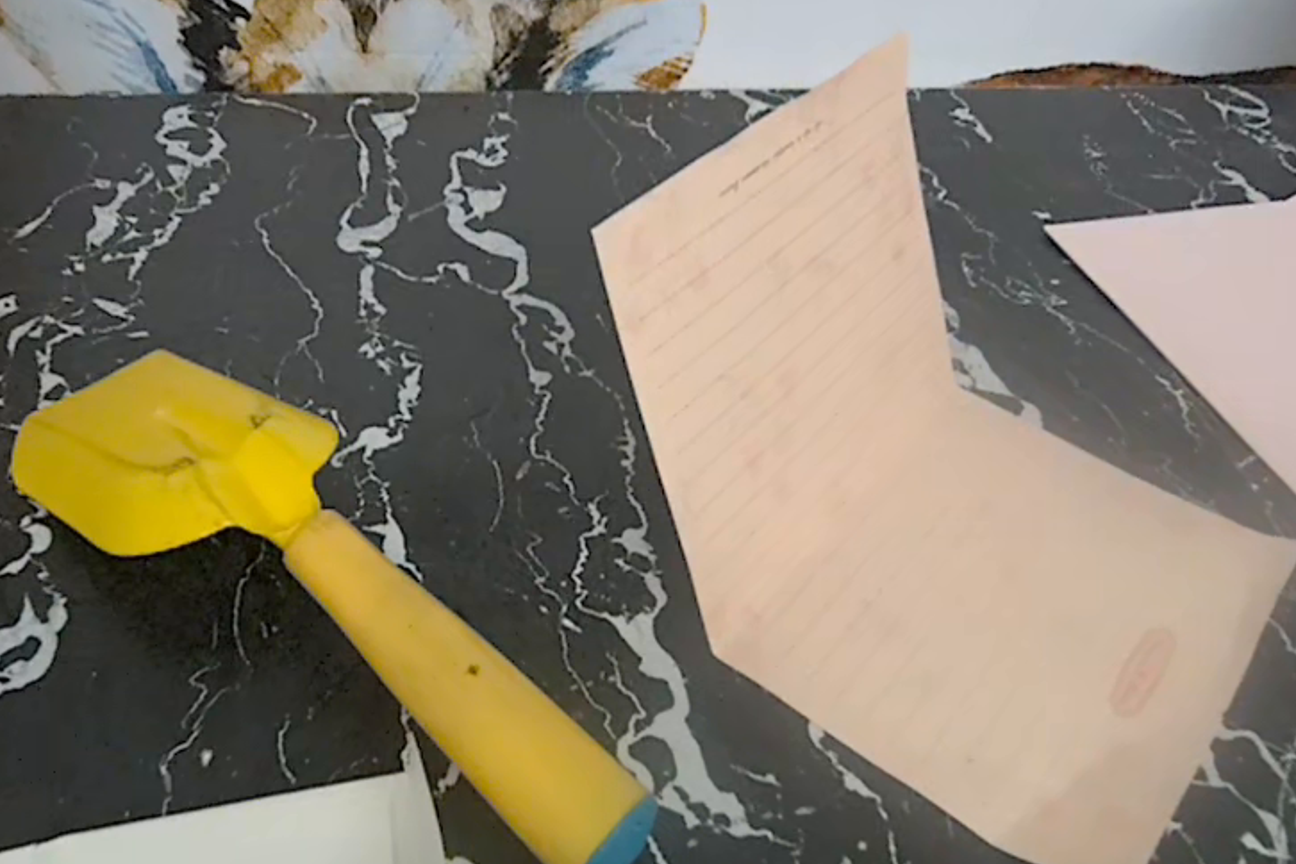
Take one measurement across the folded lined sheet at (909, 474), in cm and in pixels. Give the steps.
Real span ≈ 17.9 cm
Endpoints: (675, 175), (1175, 813)
Apparent span = √((1175 - 675)² + (813 - 175)²) = 811 px
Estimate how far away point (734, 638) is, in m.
0.300
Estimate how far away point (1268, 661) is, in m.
0.308
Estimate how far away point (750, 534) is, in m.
0.302
